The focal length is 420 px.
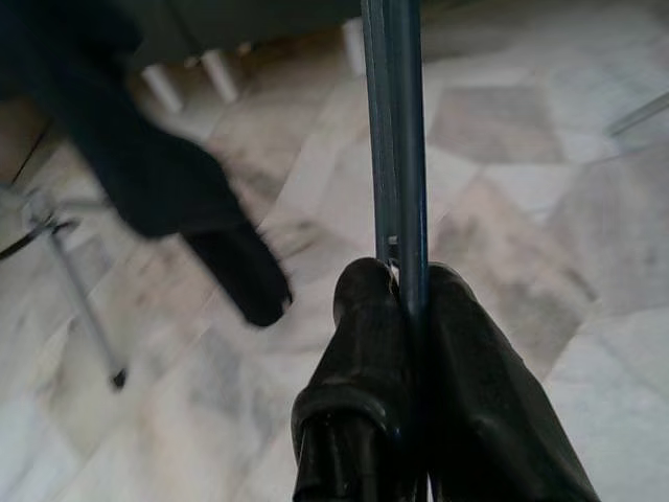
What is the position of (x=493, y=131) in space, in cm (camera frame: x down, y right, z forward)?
(-26.2, 35.9, 94.2)

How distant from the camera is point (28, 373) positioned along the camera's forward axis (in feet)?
3.01

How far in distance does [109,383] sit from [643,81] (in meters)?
1.30

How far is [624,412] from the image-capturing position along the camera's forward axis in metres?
0.61

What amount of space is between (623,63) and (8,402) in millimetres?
1543

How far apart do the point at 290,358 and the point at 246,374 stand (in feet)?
0.29

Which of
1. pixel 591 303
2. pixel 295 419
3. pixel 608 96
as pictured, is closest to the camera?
pixel 295 419

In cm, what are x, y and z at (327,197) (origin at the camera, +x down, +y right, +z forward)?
(-11.6, -1.6, 96.8)

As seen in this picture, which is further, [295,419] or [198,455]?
[198,455]

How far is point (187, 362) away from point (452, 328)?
85.3 cm

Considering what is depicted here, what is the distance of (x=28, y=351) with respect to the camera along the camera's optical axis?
94.9 cm

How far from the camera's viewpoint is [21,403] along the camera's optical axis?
881mm

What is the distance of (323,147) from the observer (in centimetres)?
105.9

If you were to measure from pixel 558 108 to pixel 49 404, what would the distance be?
1261 mm

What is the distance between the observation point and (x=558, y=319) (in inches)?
27.75

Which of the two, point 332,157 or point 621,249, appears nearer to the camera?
point 621,249

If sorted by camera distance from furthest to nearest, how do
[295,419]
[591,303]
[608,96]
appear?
[608,96]
[591,303]
[295,419]

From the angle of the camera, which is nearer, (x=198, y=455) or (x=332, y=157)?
(x=198, y=455)

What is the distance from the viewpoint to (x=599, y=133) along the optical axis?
34.39 inches

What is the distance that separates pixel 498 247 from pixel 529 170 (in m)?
0.20

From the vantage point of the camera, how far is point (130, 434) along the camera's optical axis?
0.79 meters

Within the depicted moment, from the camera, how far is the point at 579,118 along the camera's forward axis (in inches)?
35.51

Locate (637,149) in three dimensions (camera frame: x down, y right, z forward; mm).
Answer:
(-198, 609, 837)
